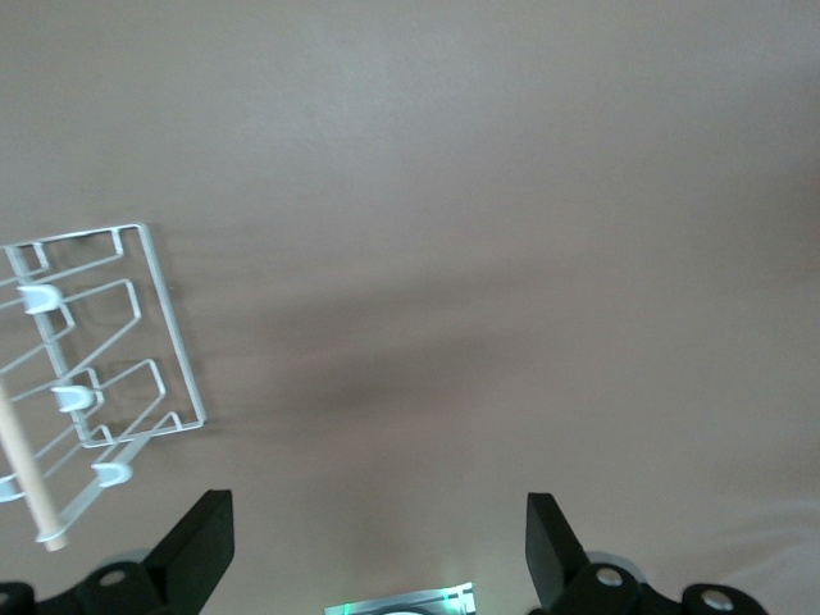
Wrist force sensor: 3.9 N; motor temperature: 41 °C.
Query: Along the approach vector, what's the offset from the TCP to the rack @ [171, 319]?
Result: Roughly 0.362 m.
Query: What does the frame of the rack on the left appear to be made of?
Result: Coated metal wire
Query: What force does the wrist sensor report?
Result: 3.9 N
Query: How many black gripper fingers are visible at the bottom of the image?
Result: There are two black gripper fingers visible.
Query: wrist camera vertical offset from the gripper axis to the rack @ [171, 319]
Result: Up: 0.024 m.
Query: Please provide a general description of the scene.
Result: A plain, greyish-beige surface fills most of the view, with soft shadows across its middle. A pale wire rack with a light-coloured rod stands at the left edge. Two dark gripper fingers enter from the bottom, and part of a light, shiny object is visible between them.
Query: left or right of the jaws: the rack @ [171, 319]
Result: Left.
